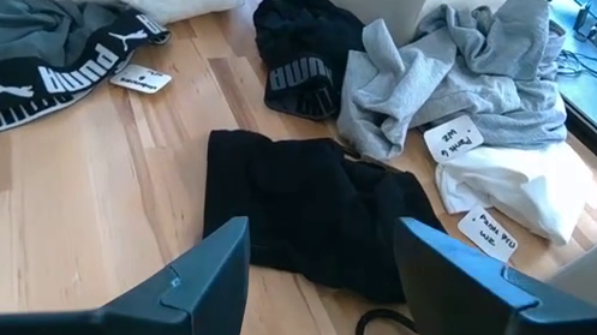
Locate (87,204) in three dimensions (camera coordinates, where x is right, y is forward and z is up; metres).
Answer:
(-0.155, 0.282, -0.027)

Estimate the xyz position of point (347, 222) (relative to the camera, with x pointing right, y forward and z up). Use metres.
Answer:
(0.035, 0.274, -0.039)

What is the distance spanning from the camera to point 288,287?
0.907ft

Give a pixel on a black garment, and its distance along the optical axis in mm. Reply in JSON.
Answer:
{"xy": [311, 214], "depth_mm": 285}

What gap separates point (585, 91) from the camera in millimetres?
2481

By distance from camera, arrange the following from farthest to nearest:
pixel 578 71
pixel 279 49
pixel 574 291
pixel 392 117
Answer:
pixel 578 71, pixel 279 49, pixel 392 117, pixel 574 291

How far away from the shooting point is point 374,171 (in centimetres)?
30.9

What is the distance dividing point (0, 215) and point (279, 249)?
19.4cm

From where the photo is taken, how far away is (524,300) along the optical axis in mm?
62

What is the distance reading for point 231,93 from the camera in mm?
397

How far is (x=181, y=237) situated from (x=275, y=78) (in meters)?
0.186

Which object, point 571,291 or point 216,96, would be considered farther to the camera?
point 216,96

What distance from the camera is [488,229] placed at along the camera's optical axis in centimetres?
35.2

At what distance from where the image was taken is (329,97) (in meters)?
0.381

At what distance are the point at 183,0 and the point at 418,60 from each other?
0.264 m

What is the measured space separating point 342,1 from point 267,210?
0.344 m

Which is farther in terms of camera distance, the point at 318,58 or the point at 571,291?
the point at 318,58

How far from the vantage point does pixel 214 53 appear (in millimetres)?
434
